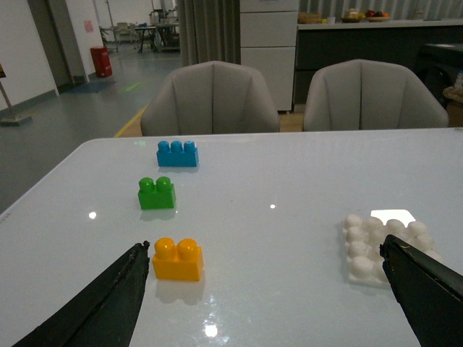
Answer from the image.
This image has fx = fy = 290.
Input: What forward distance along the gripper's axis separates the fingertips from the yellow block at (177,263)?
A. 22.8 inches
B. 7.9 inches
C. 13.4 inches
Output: B
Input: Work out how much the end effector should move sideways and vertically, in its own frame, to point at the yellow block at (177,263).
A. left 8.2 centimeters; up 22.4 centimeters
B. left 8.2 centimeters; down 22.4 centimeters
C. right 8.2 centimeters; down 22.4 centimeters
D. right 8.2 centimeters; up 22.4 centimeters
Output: B
